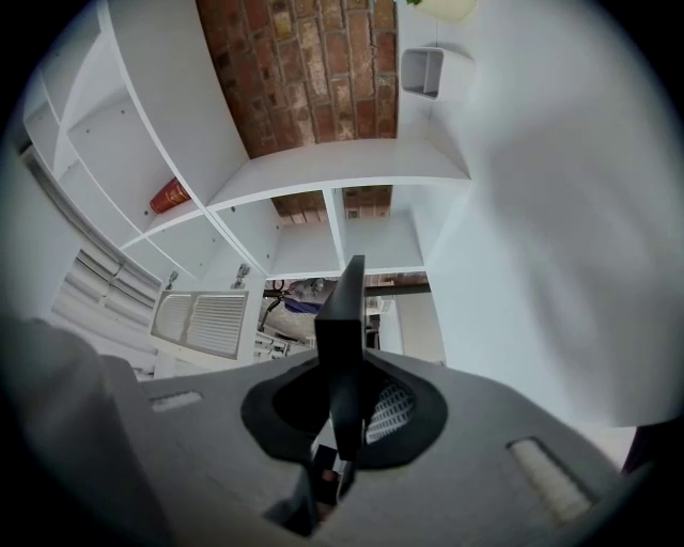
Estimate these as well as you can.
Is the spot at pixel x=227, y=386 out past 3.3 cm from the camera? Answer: Yes
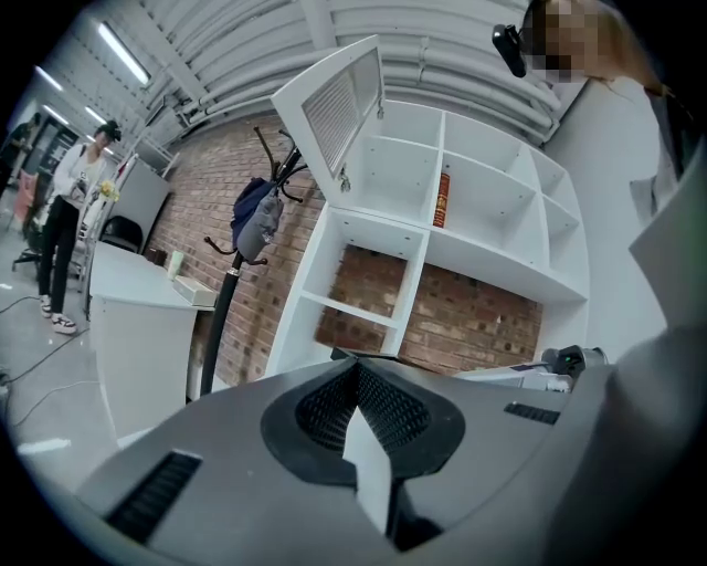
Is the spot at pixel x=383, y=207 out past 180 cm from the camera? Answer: No
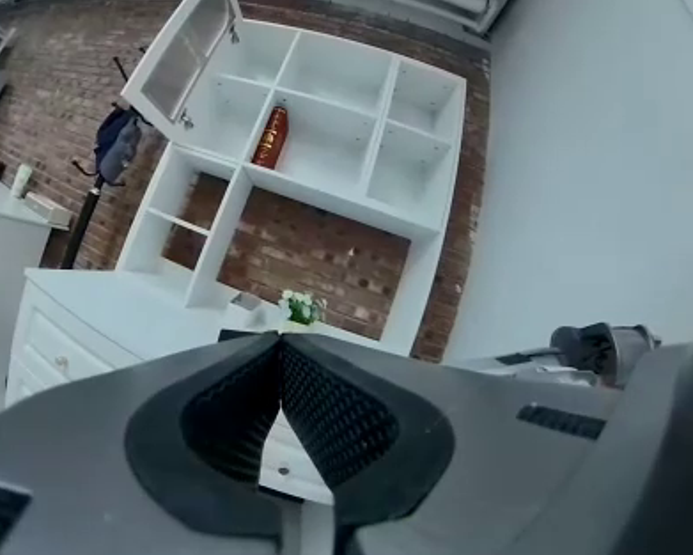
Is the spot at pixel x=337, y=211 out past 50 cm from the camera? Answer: Yes
